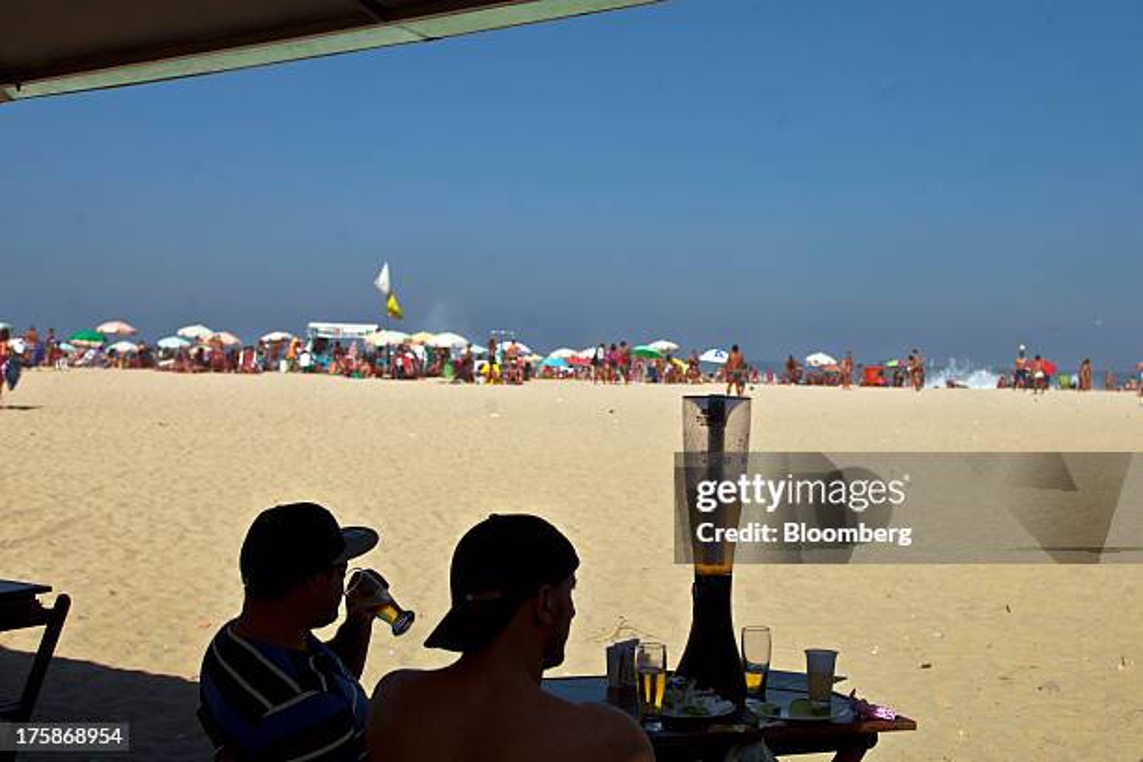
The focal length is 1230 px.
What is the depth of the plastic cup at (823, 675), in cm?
279.5
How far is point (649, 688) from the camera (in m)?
2.697
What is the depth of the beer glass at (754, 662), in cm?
293.6
